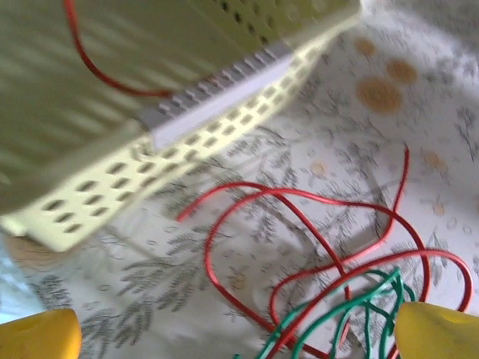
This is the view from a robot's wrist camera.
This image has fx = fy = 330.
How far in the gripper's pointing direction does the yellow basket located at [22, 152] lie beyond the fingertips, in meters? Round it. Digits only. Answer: 0.12
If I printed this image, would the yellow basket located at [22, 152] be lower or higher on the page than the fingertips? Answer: higher
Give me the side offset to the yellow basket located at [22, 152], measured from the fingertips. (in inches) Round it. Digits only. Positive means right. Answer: -5
